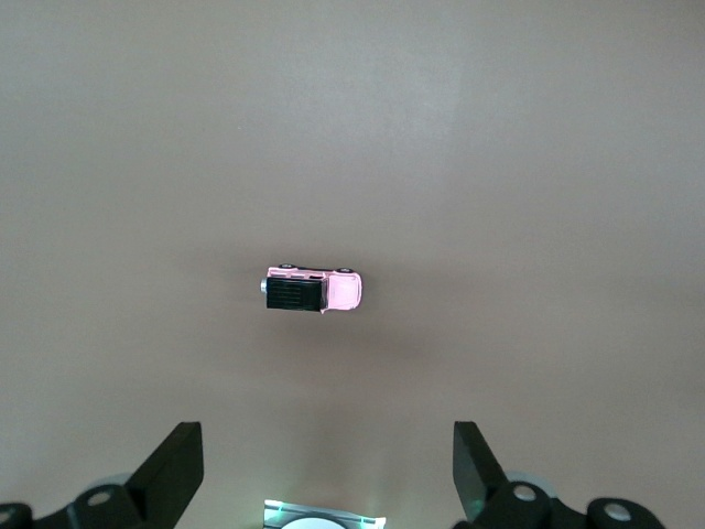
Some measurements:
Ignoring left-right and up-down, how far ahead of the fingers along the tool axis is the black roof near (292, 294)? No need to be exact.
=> That'd be 38 centimeters.
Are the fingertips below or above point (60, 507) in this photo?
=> In the photo, the fingertips are above point (60, 507).
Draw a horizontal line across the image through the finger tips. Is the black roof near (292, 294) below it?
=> No.
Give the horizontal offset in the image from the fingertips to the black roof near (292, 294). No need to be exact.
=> Estimate: 7 centimeters left.
